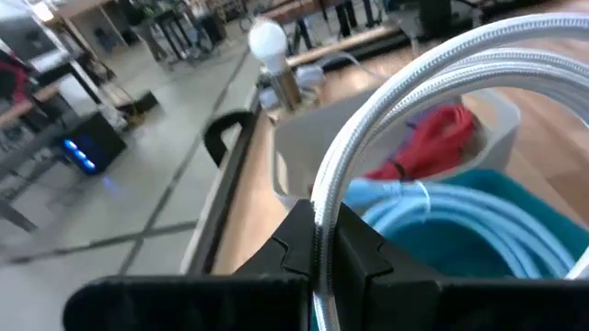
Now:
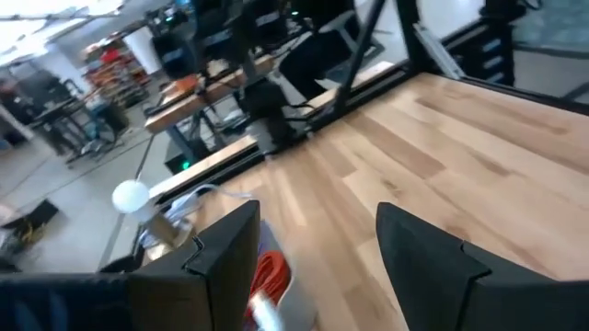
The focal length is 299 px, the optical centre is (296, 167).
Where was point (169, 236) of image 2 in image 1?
[293, 100]
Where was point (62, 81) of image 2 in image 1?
out of view
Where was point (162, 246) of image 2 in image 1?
[282, 109]
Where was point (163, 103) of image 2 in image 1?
[274, 3]
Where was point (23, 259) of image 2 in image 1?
[129, 137]
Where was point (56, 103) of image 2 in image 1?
[167, 4]
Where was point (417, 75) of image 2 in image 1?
out of view
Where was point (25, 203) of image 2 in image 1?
[134, 92]
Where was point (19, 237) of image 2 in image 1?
[127, 118]
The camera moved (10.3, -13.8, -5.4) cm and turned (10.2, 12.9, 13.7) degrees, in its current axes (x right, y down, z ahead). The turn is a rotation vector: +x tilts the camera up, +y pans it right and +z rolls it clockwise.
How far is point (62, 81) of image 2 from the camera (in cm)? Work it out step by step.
Same point in image 1: out of view, so can't triangulate
Depth by eye ≈ 436.5 cm
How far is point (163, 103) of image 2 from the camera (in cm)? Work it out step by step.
Same point in image 1: (274, 3)
Lens distortion: small
With the camera's turn undone = (274, 3) rotated by (-10.2, -12.9, -13.7) degrees = (177, 77)
Shift in y = 77 − 103 = -26 px
Pixels from centre = 77 − 167 = -90 px
Depth = (focal length × move down − pixels from centre × move ahead) ÷ shift = (299 × (-13.8) − (-90) × (-5.4)) ÷ (-26) = (-4126.2 − 486) ÷ (-26) = -4612.2 ÷ (-26) = 177.4 cm
